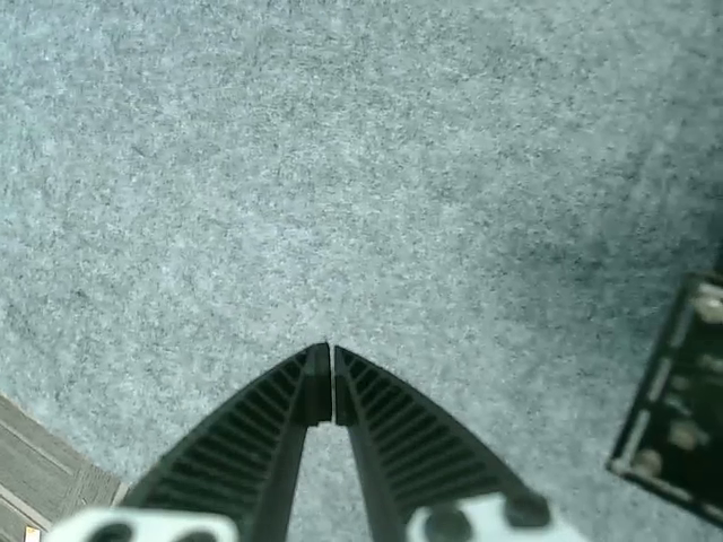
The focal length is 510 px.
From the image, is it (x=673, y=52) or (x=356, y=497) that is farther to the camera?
(x=356, y=497)

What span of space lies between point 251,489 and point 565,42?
19.7cm

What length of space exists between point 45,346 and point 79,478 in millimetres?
967

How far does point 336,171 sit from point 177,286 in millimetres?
97

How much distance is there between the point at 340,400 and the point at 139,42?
0.222 metres

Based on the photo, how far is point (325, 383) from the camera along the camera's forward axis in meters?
0.123

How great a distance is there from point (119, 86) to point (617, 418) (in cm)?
27.3

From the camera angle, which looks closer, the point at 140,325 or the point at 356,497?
the point at 356,497

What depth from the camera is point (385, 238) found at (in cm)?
22.2

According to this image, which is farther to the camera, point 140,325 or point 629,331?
point 140,325

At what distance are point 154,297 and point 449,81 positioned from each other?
0.172m

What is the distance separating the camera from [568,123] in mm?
201

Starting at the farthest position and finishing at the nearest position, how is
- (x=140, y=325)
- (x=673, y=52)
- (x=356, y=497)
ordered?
(x=140, y=325)
(x=356, y=497)
(x=673, y=52)

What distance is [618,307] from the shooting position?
198mm

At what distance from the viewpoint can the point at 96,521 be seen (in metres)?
0.072

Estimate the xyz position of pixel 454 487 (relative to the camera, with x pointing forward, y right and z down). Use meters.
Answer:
(0.083, 0.015, 0.035)

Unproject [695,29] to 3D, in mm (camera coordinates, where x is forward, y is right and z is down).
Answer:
(187, 124, -89)

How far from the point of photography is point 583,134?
0.199 m

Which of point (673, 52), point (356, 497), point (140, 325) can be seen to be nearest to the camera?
point (673, 52)

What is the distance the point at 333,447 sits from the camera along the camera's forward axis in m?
0.231

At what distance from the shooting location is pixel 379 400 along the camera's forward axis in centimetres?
10.9

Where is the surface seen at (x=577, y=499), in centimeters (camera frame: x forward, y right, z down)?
(20.2, 8.6, 9.0)

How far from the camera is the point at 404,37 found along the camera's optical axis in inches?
8.56
